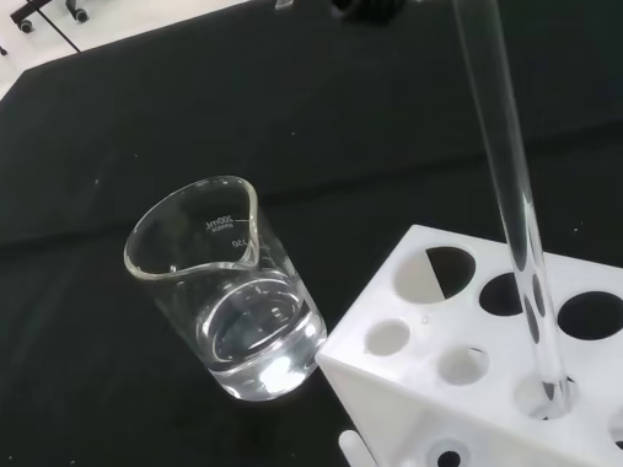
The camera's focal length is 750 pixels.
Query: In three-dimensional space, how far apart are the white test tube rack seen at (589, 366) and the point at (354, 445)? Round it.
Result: 0.08 meters
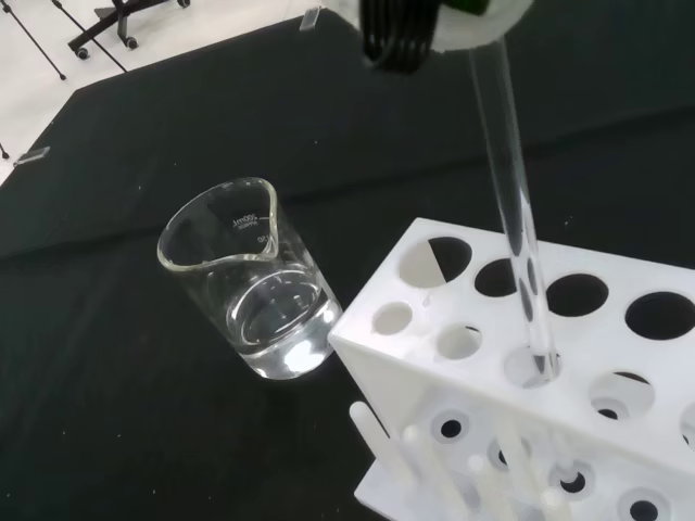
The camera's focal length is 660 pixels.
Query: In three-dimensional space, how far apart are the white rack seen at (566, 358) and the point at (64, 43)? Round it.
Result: 4.27 meters
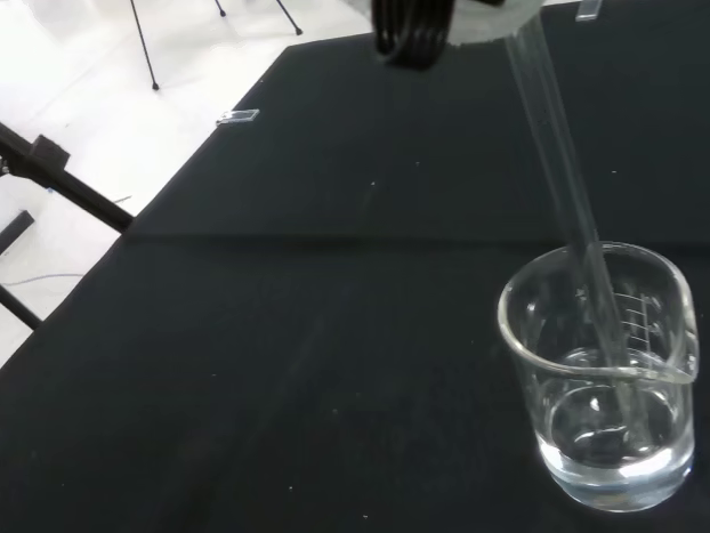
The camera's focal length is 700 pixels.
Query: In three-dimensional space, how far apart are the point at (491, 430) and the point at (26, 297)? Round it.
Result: 2.16 meters
